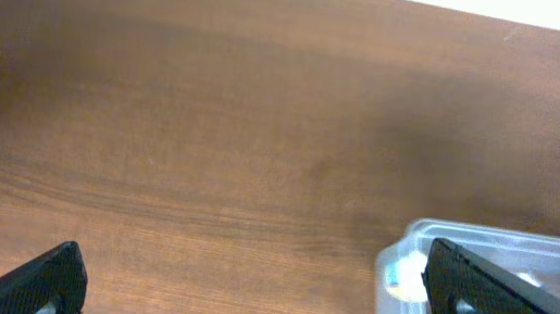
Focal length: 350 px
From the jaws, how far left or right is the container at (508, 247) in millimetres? 230 mm right
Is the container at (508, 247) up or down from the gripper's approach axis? down
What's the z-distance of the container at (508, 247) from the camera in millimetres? about 323 mm
